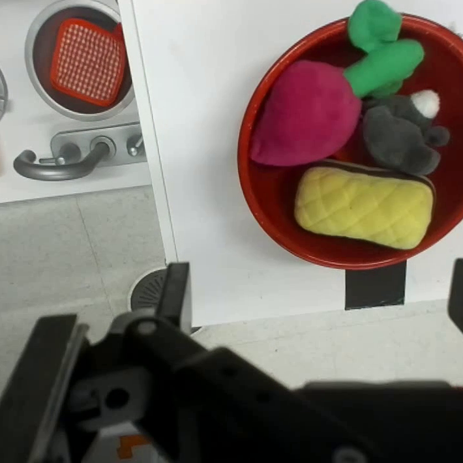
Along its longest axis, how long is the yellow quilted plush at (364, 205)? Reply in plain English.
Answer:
The estimate for the length of the yellow quilted plush at (364, 205) is 8.3 cm.
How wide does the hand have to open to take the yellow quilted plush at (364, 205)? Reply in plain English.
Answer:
The span of the yellow quilted plush at (364, 205) from edge to edge is 4.1 cm.
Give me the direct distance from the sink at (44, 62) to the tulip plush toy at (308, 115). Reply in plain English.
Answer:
Going straight from the sink to the tulip plush toy covers 51.6 cm.
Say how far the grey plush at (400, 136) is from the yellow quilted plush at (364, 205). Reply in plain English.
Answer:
The distance separating the grey plush at (400, 136) and the yellow quilted plush at (364, 205) is roughly 4.7 cm.
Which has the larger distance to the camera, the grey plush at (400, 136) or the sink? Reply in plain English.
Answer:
When the grey plush at (400, 136) and the sink are compared by camera distance, the farther is the sink.
